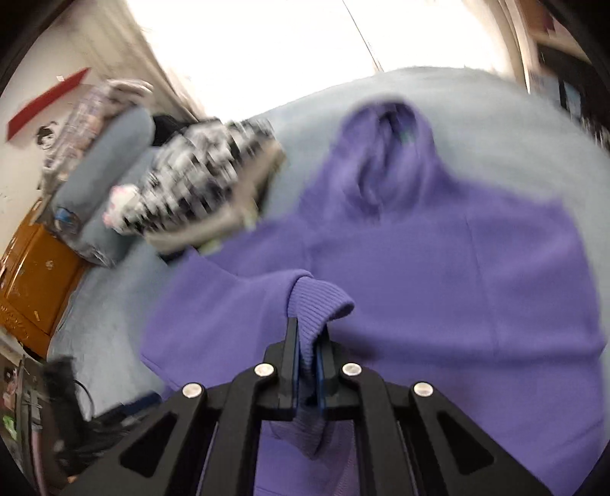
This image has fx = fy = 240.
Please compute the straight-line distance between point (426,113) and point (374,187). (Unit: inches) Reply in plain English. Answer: The vector from point (426,113) to point (374,187) has a length of 12.2 inches.
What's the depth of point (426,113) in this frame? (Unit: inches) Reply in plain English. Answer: The distance between the lens and point (426,113) is 15.5 inches.
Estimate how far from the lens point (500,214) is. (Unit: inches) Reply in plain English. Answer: From the lens, point (500,214) is about 7.8 inches away.
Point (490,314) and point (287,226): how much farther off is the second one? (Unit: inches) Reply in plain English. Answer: The distance from the camera to point (287,226) minus the distance to point (490,314) comes out to 6.7 inches.
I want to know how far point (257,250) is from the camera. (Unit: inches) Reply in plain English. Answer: The estimated depth of point (257,250) from the camera is 12.9 inches.
